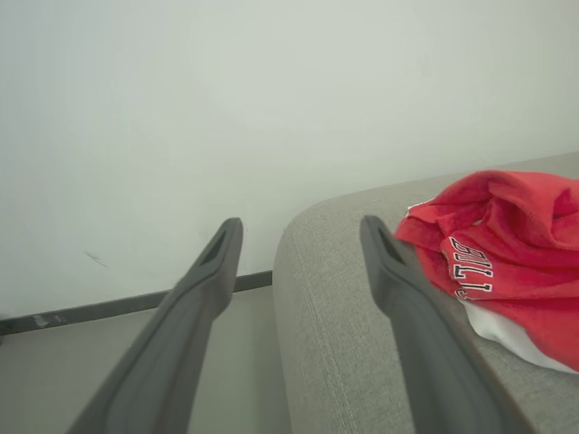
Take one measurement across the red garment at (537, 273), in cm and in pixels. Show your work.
Physical size ≈ 10.9 cm
Endpoints: (529, 335), (552, 175)
Size in the image = √((552 − 529)² + (335 − 175)²) = 162 px
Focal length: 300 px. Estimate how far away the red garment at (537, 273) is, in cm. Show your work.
Depth = focal length × physical size ÷ size in the image = 300 × 10.9 ÷ 162 = 20.2 cm
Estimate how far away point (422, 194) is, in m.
0.412
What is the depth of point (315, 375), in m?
0.272
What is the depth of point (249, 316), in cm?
79.7
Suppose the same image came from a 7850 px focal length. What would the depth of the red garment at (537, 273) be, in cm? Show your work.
Depth = focal length × physical size ÷ size in the image = 7850 × 10.9 ÷ 162 = 528.2 cm
